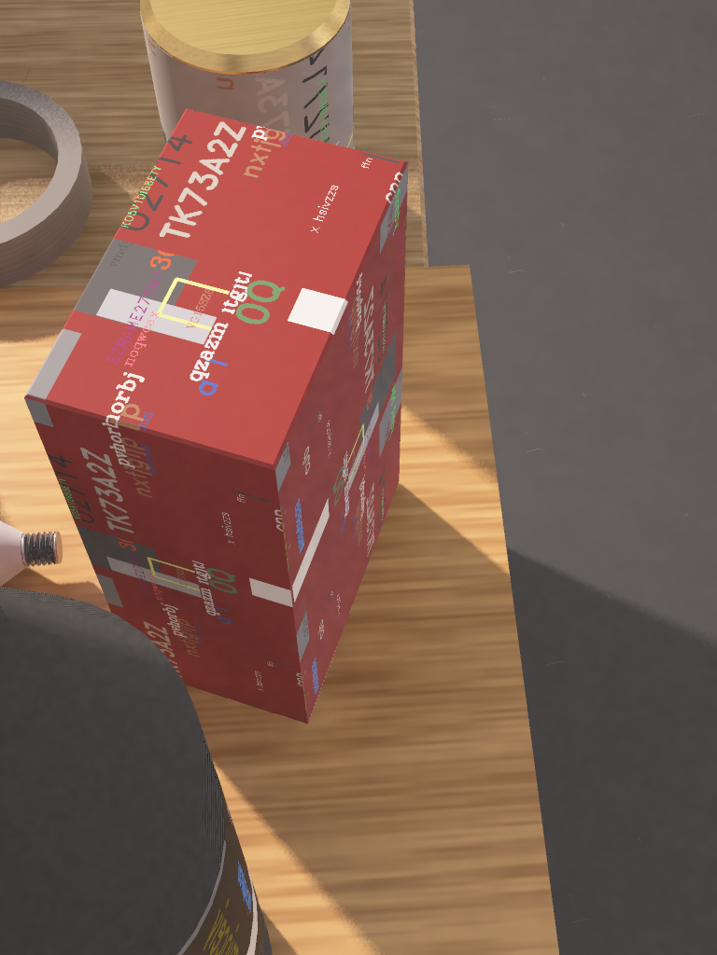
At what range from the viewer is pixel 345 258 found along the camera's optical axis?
33.0cm

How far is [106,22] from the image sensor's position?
24.30 inches

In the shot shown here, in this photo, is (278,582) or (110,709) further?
(278,582)

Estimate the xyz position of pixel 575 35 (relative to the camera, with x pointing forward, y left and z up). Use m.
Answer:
(1.856, -0.302, 0.615)

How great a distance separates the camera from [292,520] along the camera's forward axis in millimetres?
332

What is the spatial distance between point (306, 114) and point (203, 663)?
0.20 meters

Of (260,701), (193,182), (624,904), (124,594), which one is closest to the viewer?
(193,182)

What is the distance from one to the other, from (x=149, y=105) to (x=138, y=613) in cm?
27.7

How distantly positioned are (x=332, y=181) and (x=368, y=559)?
0.539 ft

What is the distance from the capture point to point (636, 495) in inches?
58.31

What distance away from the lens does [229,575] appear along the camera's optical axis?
35.9 centimetres

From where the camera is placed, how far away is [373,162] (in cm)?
34.6

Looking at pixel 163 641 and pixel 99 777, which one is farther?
pixel 163 641

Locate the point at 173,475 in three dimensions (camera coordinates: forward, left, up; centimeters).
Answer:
(31.9, 4.4, 0.1)

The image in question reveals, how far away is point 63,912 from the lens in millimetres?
217

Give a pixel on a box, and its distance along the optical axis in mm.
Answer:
[237, 403], 308 mm

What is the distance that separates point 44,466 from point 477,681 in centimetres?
17.8

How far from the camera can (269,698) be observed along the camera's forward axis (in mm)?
433
